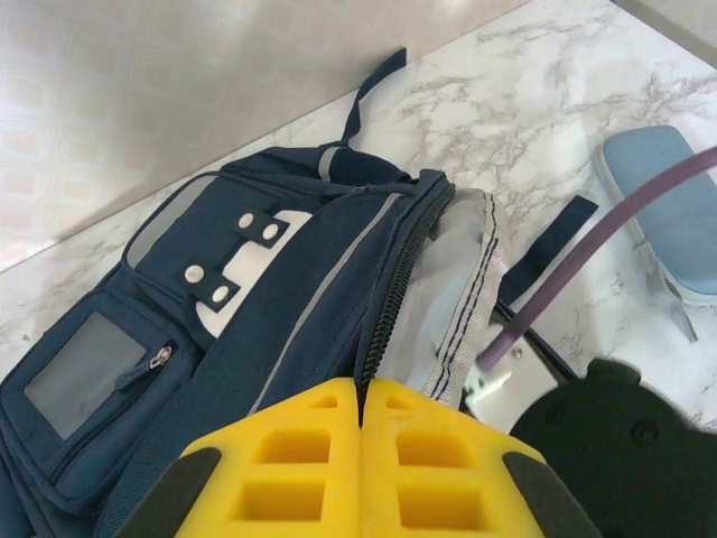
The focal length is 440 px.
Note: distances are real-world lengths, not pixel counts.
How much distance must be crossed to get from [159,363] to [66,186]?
219mm

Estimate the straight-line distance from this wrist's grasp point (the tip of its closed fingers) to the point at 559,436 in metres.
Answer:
0.069

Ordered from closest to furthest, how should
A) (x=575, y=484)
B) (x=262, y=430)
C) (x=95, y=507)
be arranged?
1. (x=262, y=430)
2. (x=575, y=484)
3. (x=95, y=507)

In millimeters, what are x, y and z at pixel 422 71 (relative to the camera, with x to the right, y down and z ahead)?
(80, -237, 529)

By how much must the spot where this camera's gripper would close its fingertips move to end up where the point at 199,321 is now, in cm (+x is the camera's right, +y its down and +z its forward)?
(-12.8, 1.4, 25.9)

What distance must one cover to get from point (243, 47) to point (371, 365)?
40.5 cm

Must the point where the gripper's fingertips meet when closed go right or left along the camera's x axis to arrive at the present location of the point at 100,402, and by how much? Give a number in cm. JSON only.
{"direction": "left", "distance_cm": 19.9}

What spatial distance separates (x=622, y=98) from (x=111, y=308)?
55.8 centimetres

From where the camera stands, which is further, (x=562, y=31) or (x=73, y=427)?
(x=562, y=31)

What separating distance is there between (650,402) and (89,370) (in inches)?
14.81

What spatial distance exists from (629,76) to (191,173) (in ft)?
1.668

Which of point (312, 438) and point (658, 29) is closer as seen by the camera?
point (312, 438)

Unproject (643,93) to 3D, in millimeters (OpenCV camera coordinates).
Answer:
(316, -191, 478)

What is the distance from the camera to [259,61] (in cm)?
43.0

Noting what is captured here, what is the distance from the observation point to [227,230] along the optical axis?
0.386m

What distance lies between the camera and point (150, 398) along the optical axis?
1.081 ft

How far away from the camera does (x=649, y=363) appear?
13.91 inches

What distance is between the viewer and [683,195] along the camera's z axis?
0.375 metres

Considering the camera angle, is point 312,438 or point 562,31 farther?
point 562,31

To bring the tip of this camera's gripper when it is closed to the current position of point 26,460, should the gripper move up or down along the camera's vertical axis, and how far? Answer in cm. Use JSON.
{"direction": "down", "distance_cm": 11.1}

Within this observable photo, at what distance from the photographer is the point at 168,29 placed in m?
0.362

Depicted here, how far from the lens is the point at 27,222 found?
1.432ft

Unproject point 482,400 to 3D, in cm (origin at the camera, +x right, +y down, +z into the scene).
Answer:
(5.9, 6.3, 20.5)

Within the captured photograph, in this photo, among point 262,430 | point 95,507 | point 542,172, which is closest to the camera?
point 262,430

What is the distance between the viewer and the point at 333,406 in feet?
0.263

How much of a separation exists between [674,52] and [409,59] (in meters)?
0.304

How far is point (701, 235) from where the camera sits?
0.357m
